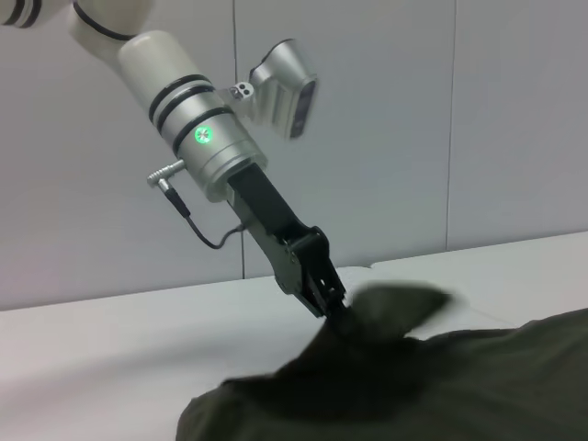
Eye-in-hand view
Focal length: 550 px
Which has the larger depth value, the surface at (411, 251) or the surface at (329, 37)? Answer: The surface at (411, 251)
closer to camera: the surface at (217, 154) or the surface at (96, 179)? Answer: The surface at (217, 154)
Estimate how far from the lens the surface at (534, 112) is. Answer: Around 105.6 centimetres
For the surface at (487, 141) and the surface at (573, 274), how much farther from the camera is the first? Answer: Around 17.8 centimetres
What distance is there between the surface at (411, 251) and the surface at (534, 112)? Answer: Around 35.8 centimetres
